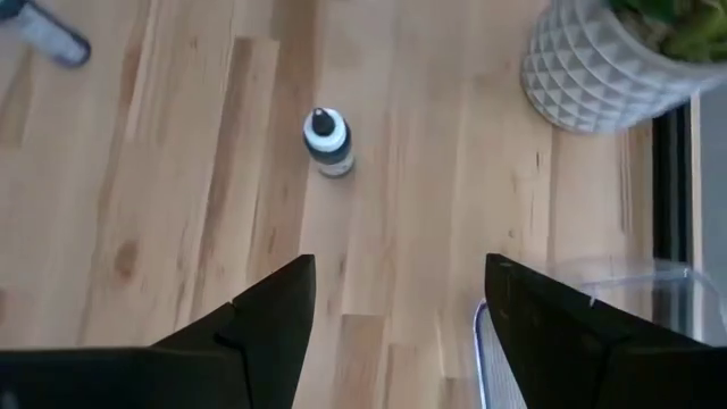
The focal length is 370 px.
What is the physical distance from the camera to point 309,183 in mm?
337

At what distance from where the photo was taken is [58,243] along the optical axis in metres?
0.33

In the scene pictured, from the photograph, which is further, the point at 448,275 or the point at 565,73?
the point at 448,275

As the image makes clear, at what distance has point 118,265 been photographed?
325 mm

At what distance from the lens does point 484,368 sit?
315 millimetres

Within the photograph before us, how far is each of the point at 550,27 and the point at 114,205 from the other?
1.321 ft

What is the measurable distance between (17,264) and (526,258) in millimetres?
454

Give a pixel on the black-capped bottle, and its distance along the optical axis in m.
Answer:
(327, 143), 0.248 m

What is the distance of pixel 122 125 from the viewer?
34.3 centimetres

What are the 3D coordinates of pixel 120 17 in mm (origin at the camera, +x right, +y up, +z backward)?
(-242, 185, -358)

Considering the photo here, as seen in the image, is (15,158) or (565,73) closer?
(565,73)

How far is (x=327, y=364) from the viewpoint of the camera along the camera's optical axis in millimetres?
314

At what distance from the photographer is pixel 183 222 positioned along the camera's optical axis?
331 mm

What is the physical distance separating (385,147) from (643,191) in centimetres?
24.2

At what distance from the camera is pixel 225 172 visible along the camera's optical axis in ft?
1.11

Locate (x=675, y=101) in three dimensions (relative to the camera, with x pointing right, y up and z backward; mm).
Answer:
(224, 76, -264)

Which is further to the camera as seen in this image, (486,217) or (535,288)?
(486,217)

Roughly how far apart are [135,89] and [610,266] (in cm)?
47.0
